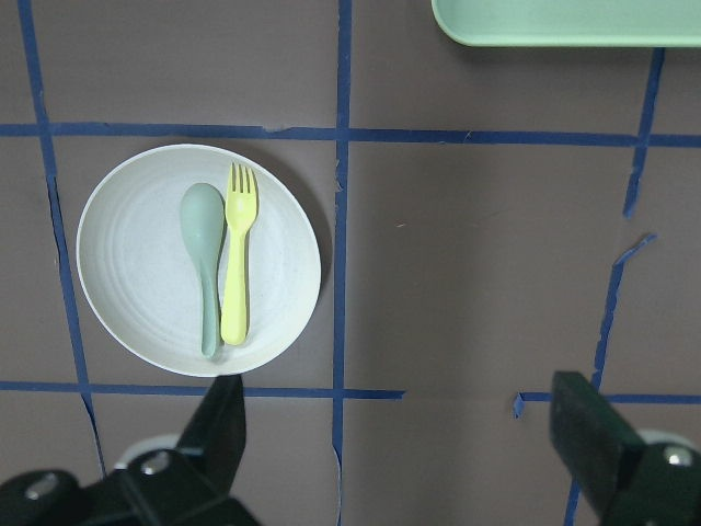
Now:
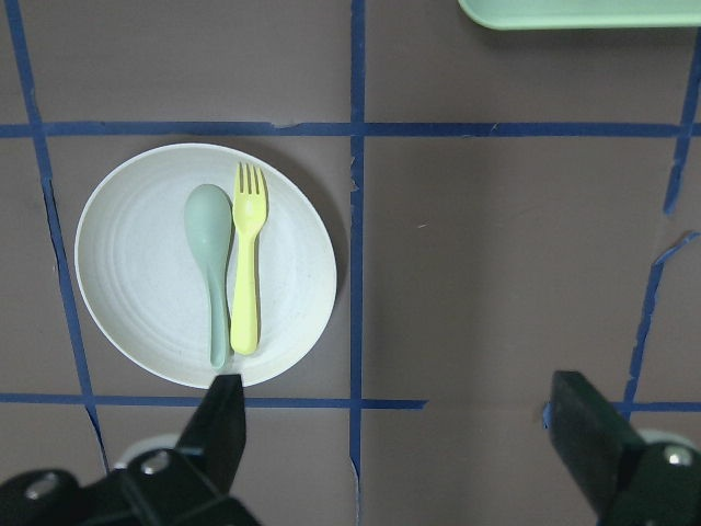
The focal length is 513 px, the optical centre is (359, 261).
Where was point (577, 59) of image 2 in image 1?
[543, 74]
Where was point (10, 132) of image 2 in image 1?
[18, 131]
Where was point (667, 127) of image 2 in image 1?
[626, 138]
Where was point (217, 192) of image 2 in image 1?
[211, 190]
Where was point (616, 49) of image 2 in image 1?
[578, 66]
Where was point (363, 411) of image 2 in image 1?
[345, 401]
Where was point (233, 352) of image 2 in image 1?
[223, 342]
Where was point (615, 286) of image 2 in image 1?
[580, 284]
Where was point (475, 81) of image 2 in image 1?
[451, 93]
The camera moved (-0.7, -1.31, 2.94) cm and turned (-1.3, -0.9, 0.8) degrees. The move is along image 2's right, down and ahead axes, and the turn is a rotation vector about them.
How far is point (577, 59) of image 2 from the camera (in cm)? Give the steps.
In image 1: (543, 74)
Lens distortion: small
Without the rotation = (543, 74) rotated by (1.3, 0.9, -0.8) degrees = (551, 57)
Parallax in x = 551 - 577 = -26 px
Pixels from centre = 551 - 359 = 192 px
Depth = (focal length × move right - pixels from centre × move ahead) / parallax = (513 × (-0.7) - 192 × 2.94) / (-26) = (-359.1 - 564.48) / (-26) = -923.58 / (-26) = 35.5 cm
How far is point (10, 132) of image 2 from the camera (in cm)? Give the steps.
In image 1: (18, 131)
Lens distortion: small
Without the rotation = (18, 131) rotated by (1.3, 0.9, -0.8) degrees = (26, 125)
Parallax in x = 26 - 10 = 16 px
Pixels from centre = 26 - 359 = -333 px
Depth = (focal length × move right - pixels from centre × move ahead) / parallax = (513 × (-0.7) - (-333) × 2.94) / 16 = (-359.1 - (-979.02)) / 16 = 619.92 / 16 = 38.7 cm
